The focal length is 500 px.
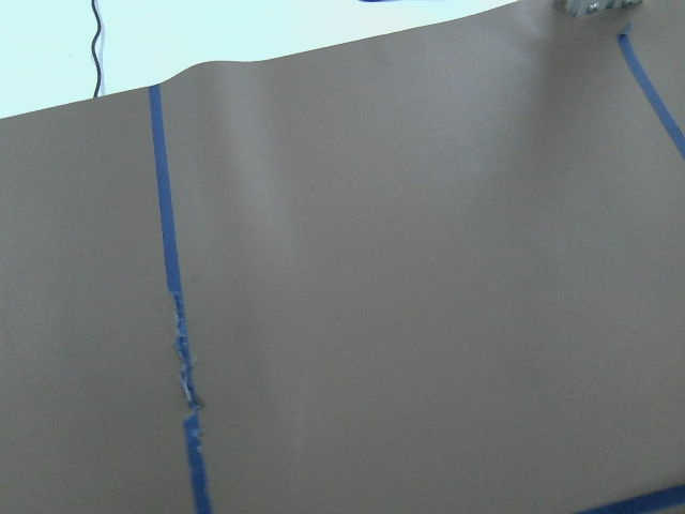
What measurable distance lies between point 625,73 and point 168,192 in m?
0.387

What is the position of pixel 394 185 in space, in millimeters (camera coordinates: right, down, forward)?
(40, -57, 384)

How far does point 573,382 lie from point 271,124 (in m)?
0.297

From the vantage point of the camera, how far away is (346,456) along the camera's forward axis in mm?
309

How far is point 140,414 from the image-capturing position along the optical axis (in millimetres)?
328

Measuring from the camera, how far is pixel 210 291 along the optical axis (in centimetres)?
35.9

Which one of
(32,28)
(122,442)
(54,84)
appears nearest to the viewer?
(122,442)

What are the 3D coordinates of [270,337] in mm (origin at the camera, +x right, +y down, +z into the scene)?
(-50, 54, 343)

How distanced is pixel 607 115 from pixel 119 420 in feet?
1.402

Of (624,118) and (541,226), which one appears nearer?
(541,226)

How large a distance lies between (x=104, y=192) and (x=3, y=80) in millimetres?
329

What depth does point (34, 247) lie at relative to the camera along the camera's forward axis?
0.382m

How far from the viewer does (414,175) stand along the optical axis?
387mm

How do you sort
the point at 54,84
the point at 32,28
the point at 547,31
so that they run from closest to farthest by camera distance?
the point at 547,31 → the point at 54,84 → the point at 32,28

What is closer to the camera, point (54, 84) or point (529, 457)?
point (529, 457)

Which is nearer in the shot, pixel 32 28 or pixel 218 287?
pixel 218 287

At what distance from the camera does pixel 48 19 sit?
0.627 m

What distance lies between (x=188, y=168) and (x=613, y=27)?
38.4cm

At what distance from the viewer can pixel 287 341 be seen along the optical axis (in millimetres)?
341

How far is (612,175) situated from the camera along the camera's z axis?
0.376 m

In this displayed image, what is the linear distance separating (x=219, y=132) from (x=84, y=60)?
0.309m

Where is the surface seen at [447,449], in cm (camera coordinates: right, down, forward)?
(6.4, 11.6, 30.6)

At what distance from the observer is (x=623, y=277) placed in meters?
0.342
